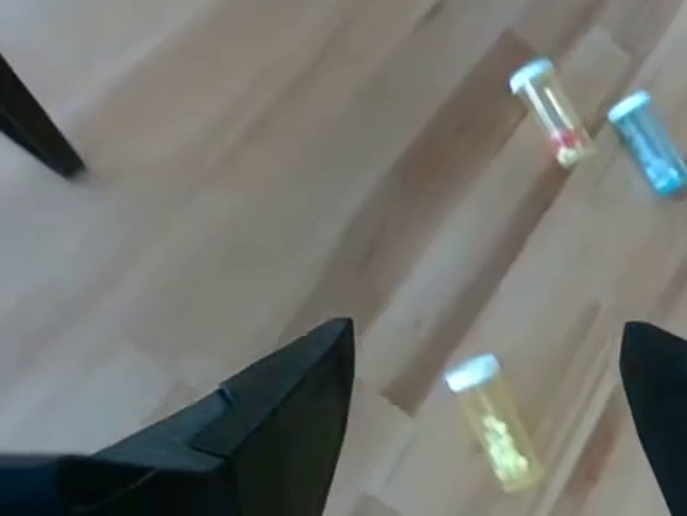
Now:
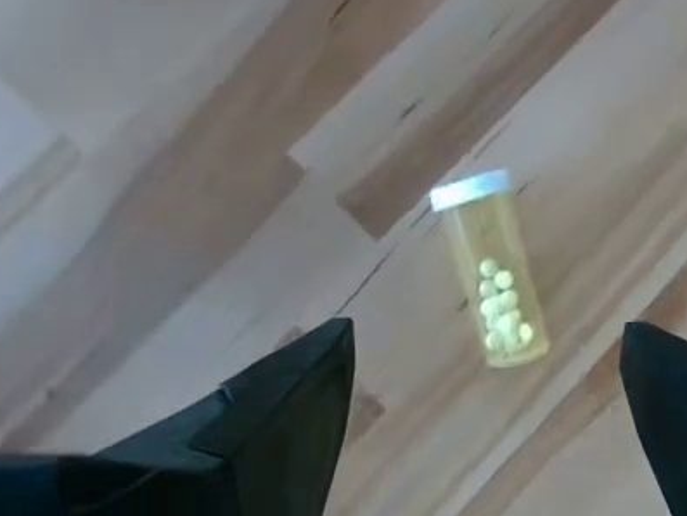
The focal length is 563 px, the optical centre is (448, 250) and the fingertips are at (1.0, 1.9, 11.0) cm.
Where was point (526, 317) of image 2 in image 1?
[521, 452]
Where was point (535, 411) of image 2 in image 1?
out of view
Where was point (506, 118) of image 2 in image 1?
[478, 321]
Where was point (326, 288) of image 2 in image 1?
[380, 457]
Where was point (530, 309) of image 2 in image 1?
[522, 446]
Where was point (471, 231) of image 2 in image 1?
[477, 397]
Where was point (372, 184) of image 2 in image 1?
[402, 378]
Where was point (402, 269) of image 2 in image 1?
[431, 433]
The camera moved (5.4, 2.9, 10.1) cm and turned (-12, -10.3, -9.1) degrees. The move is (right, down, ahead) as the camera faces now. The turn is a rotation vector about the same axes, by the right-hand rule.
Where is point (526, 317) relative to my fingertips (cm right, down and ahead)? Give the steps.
Same point in image 1: (521, 452)
Lens distortion: small
Without the rotation = (521, 452) rotated by (12, 10.3, 9.1) degrees = (597, 348)
Disparity in x = 597 - 526 = 71 px
Pixels from centre = 597 - 448 = 149 px
Depth = (focal length · move right - pixels from centre · move ahead) / disparity = (563 · 5.4 - 149 · 10.1) / 71 = (3040.2 - 1504.9) / 71 = 1535.3 / 71 = 21.6 cm
Right of the camera = (x - centre x) · depth / focal length = (526 - 448) · 21.6 / 563 = 3.0 cm
Down from the camera = (y - centre y) · depth / focal length = (317 - 250) · 21.6 / 563 = 2.6 cm
From the fingertips = (right, down, depth) - fingertips = (3.0, 2.6, 21.6) - (1.0, 1.9, 11.0) = (2.0, 0.7, 10.6) cm
Would the fingertips close on that exact spot? no
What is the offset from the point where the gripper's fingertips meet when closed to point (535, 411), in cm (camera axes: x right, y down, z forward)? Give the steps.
Same point in image 1: out of view, so can't triangulate
Estimated depth ≈ 22.3 cm
Right of the camera = (x - centre x) · depth / focal length = (535 - 448) · 22.3 / 563 = 3.4 cm
Down from the camera = (y - centre y) · depth / focal length = (411 - 250) · 22.3 / 563 = 6.4 cm
From the fingertips = (right, down, depth) - fingertips = (3.4, 6.4, 22.3) - (1.0, 1.9, 11.0) = (2.4, 4.5, 11.3) cm
Would the fingertips close on that exact spot? no
